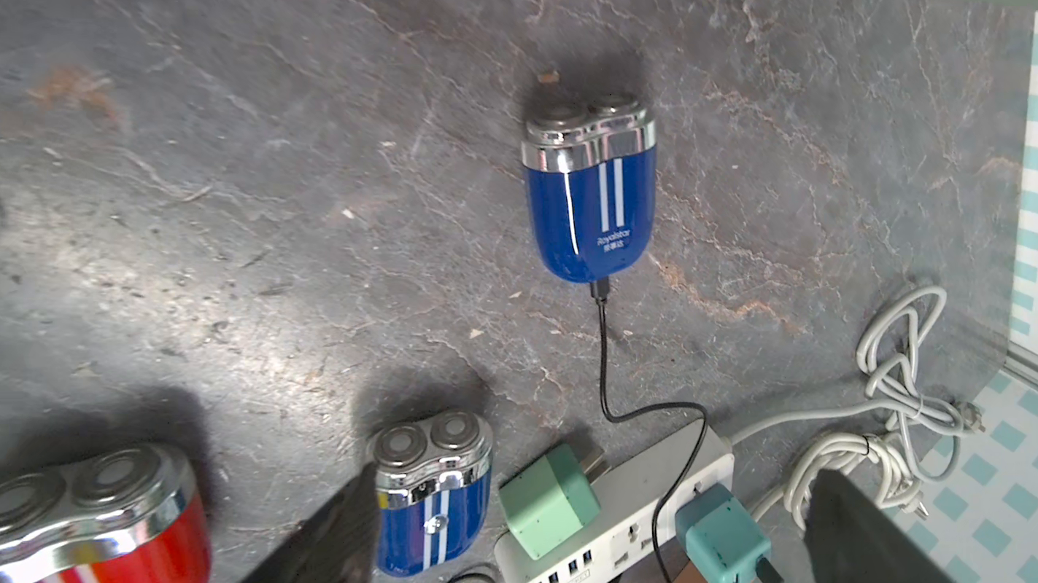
Which is nearer to the camera, would you say: the light green USB charger block seen at (547, 498) or the plugged-in teal adapter seen at (722, 534)?
=> light green USB charger block
Is the width of the plugged-in teal adapter seen at (722, 534) above 2 cm? Reply YES or NO.
=> YES.
